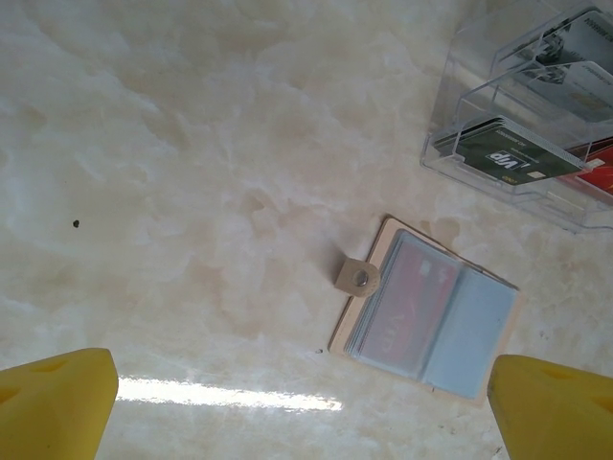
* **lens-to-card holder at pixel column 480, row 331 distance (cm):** 30.2
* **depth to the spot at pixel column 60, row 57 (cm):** 18.8
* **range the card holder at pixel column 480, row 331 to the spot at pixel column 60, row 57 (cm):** 33.4
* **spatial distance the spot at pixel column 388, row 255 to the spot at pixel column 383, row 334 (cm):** 5.7
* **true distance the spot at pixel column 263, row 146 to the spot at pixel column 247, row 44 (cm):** 6.0
